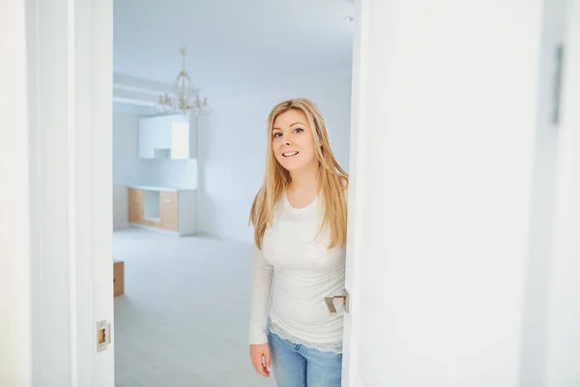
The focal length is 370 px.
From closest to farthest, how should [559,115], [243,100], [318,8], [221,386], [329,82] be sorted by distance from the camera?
[559,115], [221,386], [318,8], [329,82], [243,100]

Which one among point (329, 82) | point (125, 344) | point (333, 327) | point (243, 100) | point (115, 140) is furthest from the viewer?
point (115, 140)

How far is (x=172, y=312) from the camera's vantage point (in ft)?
10.9

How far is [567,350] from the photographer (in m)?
0.43

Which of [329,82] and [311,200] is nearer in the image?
[311,200]

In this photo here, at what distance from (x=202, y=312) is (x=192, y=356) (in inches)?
31.5

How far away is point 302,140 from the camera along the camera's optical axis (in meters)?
1.20

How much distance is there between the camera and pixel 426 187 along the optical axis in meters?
0.64

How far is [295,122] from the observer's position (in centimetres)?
120

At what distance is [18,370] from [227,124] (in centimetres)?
617

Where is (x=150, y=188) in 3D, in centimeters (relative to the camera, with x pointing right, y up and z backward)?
(-280, 11, -751)

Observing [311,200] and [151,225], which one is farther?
[151,225]

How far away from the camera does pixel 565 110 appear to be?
426mm

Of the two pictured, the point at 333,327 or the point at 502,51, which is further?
the point at 333,327

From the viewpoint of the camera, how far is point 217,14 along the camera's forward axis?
3.49m

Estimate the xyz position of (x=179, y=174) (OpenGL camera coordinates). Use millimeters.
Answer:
(-2355, 401, -7961)

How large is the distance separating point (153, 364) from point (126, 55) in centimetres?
398

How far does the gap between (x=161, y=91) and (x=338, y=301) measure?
6319mm

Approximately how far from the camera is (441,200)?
1.99ft

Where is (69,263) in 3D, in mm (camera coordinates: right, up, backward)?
(-475, -151, -804)

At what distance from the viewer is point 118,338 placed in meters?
2.80

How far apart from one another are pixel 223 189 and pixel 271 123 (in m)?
5.69

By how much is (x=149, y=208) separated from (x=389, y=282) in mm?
7705
